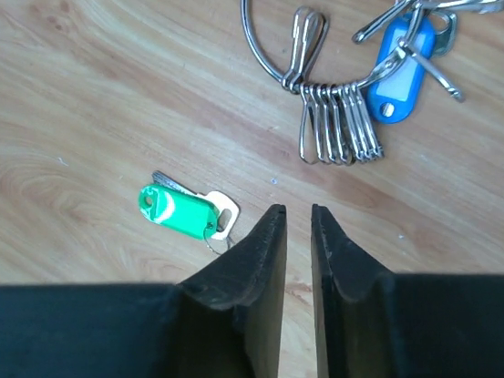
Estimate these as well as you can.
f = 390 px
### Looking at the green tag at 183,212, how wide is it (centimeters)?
2.1

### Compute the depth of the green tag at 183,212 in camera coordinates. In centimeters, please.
20.8

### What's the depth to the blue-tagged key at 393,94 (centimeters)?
17.8

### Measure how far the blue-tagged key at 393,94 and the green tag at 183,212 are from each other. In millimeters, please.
123

